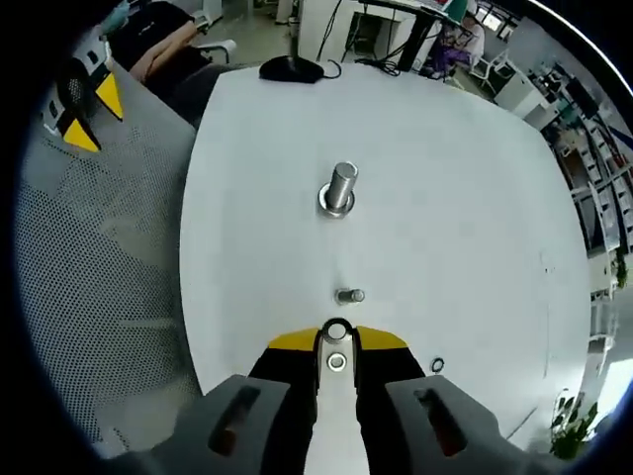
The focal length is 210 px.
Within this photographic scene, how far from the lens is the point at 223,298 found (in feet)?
0.582

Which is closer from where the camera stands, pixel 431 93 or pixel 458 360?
pixel 458 360

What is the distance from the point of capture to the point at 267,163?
22.3 centimetres

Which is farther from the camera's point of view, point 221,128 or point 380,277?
point 221,128

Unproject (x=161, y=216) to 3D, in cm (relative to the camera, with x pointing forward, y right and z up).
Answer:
(19.4, -20.5, 2.7)

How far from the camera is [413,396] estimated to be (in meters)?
0.044

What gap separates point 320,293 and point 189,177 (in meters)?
0.207

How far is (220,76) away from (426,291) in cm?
49.5

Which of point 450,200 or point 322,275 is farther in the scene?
point 450,200

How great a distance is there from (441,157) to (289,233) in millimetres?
246

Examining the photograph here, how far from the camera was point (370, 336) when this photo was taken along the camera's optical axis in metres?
0.089

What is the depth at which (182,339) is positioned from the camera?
0.590ft

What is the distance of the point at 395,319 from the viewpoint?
194mm

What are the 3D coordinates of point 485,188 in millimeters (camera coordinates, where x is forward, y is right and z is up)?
(266, 254, 81)

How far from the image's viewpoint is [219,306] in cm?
17.5

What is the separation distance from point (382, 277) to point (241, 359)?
0.162m

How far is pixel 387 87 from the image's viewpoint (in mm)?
304
